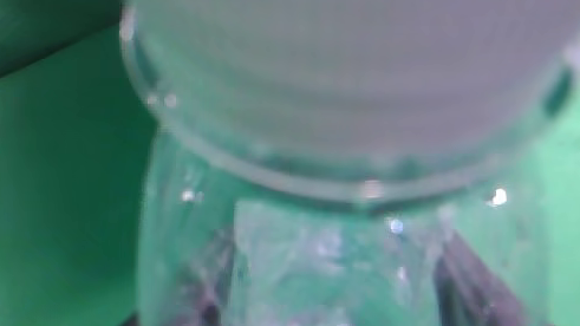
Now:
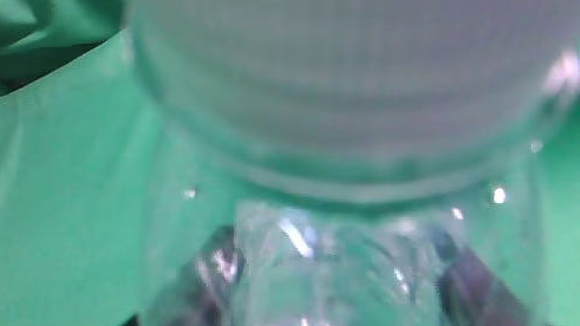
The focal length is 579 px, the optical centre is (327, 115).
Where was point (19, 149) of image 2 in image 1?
out of view
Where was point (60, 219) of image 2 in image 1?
out of view
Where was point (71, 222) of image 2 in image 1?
out of view
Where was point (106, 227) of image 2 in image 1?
out of view
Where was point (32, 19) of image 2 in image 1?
out of view
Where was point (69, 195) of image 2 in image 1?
out of view
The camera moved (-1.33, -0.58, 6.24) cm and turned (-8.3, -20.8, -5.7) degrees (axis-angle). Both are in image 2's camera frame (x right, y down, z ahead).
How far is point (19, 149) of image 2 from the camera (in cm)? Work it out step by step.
Same point in image 1: out of view, so can't triangulate
Depth by eye ≈ 57.2 cm
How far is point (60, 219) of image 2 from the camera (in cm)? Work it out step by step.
Same point in image 1: out of view, so can't triangulate
Depth by eye ≈ 49.1 cm
